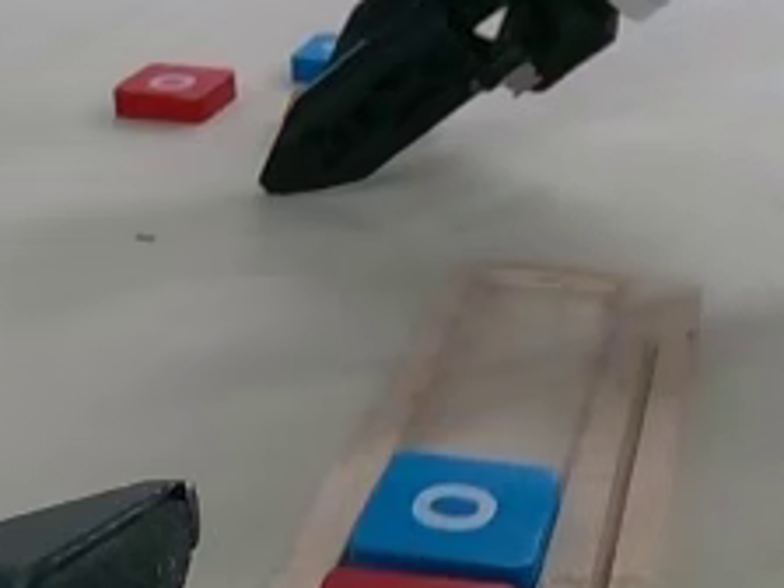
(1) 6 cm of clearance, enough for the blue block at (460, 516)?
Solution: yes
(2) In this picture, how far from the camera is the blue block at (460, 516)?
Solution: 26.3 cm
